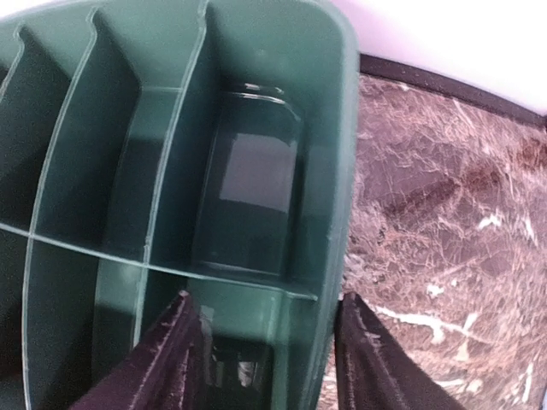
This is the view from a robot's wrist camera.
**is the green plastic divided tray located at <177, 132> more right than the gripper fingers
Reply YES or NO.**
NO

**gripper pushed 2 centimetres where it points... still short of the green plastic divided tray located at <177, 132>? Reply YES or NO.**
YES

